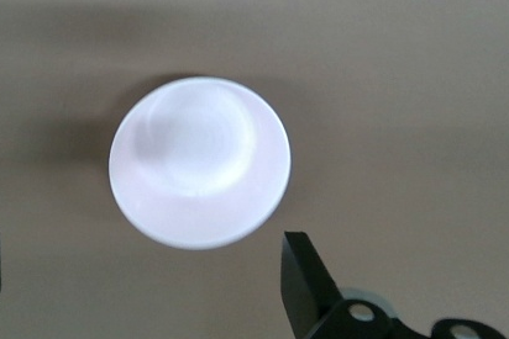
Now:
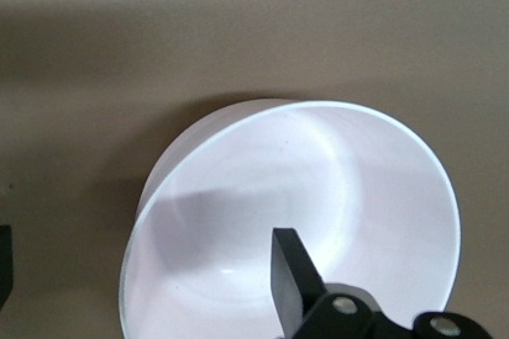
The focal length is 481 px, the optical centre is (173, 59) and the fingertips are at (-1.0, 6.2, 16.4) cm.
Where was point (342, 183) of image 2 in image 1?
[246, 131]
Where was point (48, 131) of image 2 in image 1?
[87, 77]
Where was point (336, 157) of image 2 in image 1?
[244, 118]
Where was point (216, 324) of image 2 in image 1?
[161, 197]
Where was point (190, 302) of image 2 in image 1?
[149, 183]
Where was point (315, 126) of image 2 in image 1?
[233, 96]
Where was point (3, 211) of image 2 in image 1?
[60, 117]
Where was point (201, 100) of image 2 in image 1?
[171, 72]
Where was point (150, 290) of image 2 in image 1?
[127, 168]
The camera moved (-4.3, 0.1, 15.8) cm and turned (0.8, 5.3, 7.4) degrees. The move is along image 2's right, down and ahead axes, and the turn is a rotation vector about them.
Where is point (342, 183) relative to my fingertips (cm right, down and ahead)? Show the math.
Same point in image 1: (246, 131)
Lens distortion: small
With the camera's turn undone = (246, 131) rotated by (-0.8, -5.3, -7.4) degrees = (210, 130)
Parallax in x = 210 − 342 = -132 px
Pixels from centre = 210 − 173 = 37 px
Depth = (focal length × move right − pixels from centre × move ahead) ÷ parallax = (481 × (-4.3) − 37 × 15.8) ÷ (-132) = (-2068.3 − 584.6) ÷ (-132) = -2652.9 ÷ (-132) = 20.1 cm
Right of the camera = (x − centre x) × depth ÷ focal length = (342 − 173) × 20.1 ÷ 481 = 7.1 cm
Down from the camera = (y − centre y) × depth ÷ focal length = (183 − 59) × 20.1 ÷ 481 = 5.2 cm
Offset = (right, down, depth) − fingertips = (7.1, 5.2, 20.1) − (-1.0, 6.2, 16.4) = (8.1, -1.0, 3.7) cm
Between the fingers? no
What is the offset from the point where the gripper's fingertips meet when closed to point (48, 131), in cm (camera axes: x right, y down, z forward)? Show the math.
Same point in image 1: (87, 77)
Lens distortion: small
With the camera's turn undone = (87, 77) rotated by (-0.8, -5.3, -7.4) degrees = (44, 98)
Parallax in y = 98 − 131 = -33 px
Pixels from centre = 98 − 59 = 39 px
Depth = (focal length × move down − pixels from centre × move ahead) ÷ parallax = (481 × 0.1 − 39 × 15.8) ÷ (-33) = (48.1 − 616.2) ÷ (-33) = -568.1 ÷ (-33) = 17.2 cm
Right of the camera = (x − centre x) × depth ÷ focal length = (48 − 173) × 17.2 ÷ 481 = -4.5 cm
Down from the camera = (y − centre y) × depth ÷ focal length = (131 − 59) × 17.2 ÷ 481 = 2.6 cm
Offset = (right, down, depth) − fingertips = (-4.5, 2.6, 17.2) − (-1.0, 6.2, 16.4) = (-3.5, -3.6, 0.8) cm
Between the fingers? no
